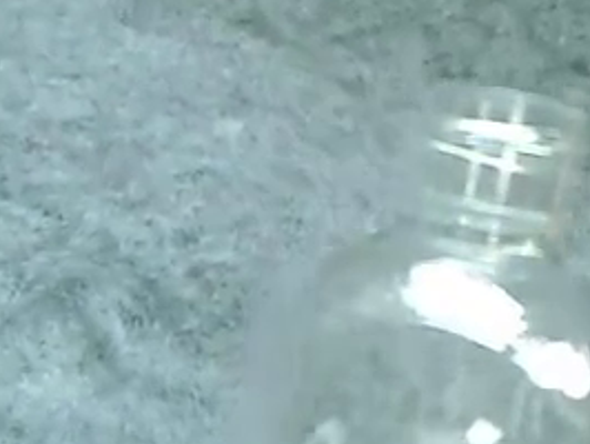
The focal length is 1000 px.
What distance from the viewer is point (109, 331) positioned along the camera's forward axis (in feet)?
0.734

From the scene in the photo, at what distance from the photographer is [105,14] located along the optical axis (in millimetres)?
276

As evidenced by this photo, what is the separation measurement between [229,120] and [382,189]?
0.043 m

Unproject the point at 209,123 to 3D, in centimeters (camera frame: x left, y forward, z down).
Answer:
(2.1, 25.6, -2.4)

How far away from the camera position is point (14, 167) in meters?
0.248

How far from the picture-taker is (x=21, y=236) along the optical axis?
9.35 inches

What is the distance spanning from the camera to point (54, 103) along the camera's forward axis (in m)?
0.259

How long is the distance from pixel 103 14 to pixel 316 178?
7.6cm

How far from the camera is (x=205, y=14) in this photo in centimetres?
27.7

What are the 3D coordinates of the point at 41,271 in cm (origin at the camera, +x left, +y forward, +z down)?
(5.6, 23.2, 1.2)

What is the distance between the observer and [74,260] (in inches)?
9.21

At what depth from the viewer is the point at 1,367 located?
0.219 metres

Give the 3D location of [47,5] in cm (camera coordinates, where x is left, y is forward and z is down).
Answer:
(6.4, 27.8, -5.6)

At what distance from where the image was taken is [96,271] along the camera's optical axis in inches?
9.14

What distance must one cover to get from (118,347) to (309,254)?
0.157 feet

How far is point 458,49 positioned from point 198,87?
0.070 meters

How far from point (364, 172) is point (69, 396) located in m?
0.088

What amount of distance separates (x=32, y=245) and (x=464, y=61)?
12.0cm
